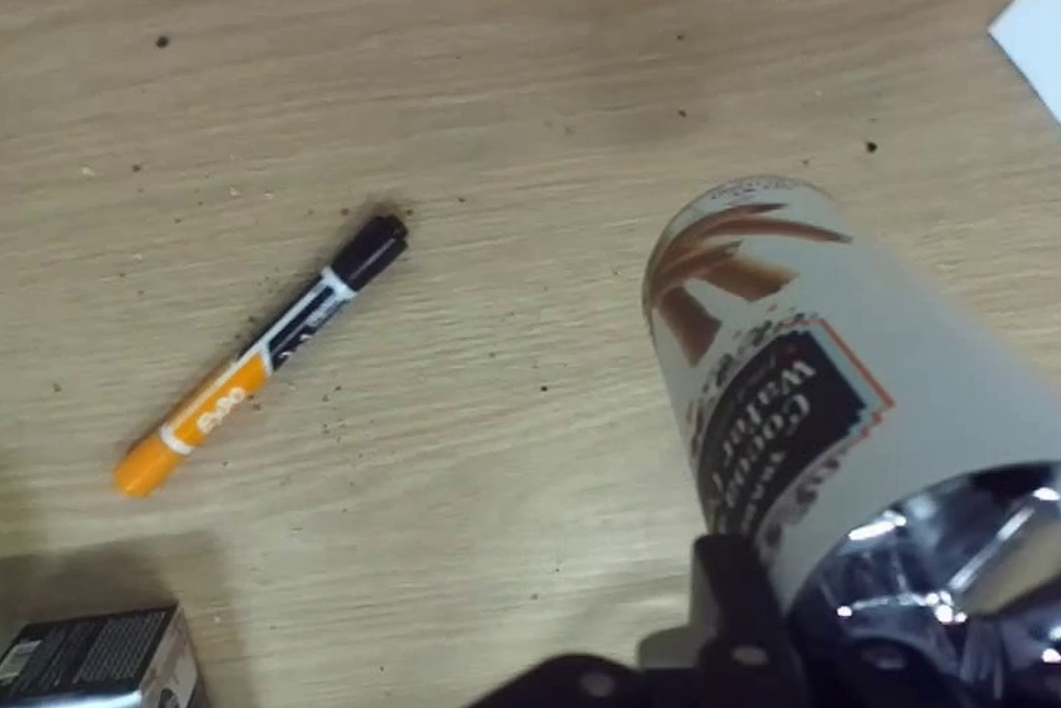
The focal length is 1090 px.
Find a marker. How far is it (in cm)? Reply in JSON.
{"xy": [376, 247], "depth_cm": 40.5}
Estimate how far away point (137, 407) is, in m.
0.438
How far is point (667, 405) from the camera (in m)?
0.450
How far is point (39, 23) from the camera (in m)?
0.384
